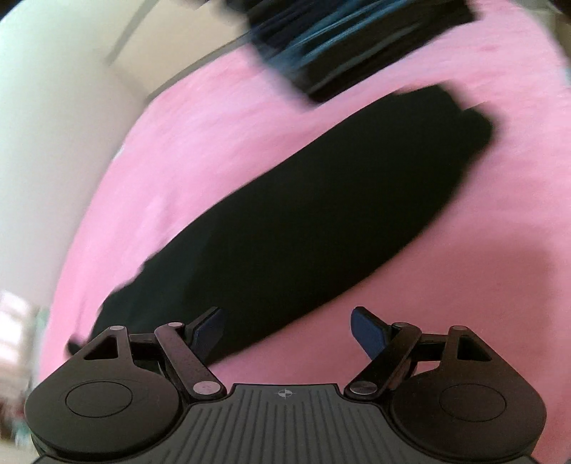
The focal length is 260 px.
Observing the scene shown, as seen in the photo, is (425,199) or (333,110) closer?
(425,199)

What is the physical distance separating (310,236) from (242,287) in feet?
0.231

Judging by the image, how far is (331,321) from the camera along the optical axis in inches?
6.35

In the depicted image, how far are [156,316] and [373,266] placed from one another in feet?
0.786

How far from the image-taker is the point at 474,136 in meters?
0.142

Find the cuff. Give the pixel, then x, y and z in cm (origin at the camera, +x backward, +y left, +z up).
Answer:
(471, 118), at (-14.6, -14.8, 9.9)

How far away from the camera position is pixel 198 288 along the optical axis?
0.807 feet

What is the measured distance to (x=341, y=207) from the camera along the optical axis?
0.622 feet

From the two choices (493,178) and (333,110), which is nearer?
(493,178)

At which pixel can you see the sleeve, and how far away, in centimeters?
(303, 221), 20.5 centimeters

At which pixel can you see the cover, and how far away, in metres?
(482, 286), 0.115 metres

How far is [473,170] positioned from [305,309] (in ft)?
0.496

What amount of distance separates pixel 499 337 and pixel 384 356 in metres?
0.092

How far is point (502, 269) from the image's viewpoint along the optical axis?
0.359 feet

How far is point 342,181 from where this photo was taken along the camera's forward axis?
0.650ft

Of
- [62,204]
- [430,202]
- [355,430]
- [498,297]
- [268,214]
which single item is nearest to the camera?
[355,430]

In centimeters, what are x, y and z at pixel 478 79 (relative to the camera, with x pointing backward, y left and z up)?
(-15.0, -17.8, 14.9)

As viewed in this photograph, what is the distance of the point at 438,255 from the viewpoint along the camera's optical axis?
0.448 ft

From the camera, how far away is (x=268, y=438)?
0.136ft

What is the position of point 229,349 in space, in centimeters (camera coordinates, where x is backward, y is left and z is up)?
(-19.7, 4.1, -8.2)
